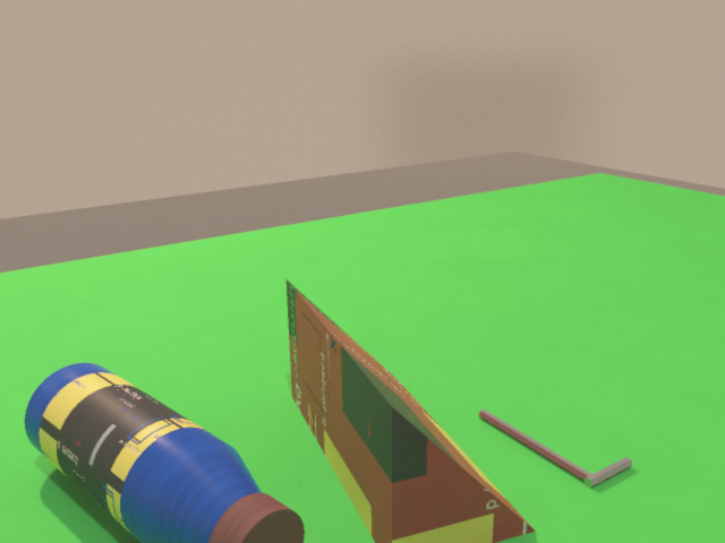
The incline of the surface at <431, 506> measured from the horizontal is 90°.
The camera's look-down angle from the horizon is 19°.
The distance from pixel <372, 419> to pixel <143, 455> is 8.1cm.
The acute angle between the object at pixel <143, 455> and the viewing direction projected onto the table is 46°.
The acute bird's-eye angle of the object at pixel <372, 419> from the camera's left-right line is 70°.
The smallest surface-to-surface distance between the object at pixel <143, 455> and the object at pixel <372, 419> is 3.0cm.
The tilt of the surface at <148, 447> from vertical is 67°.
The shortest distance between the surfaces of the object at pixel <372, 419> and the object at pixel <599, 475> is 2.1cm.
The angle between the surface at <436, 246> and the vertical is 90°.
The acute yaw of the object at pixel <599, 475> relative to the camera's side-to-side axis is 56°.
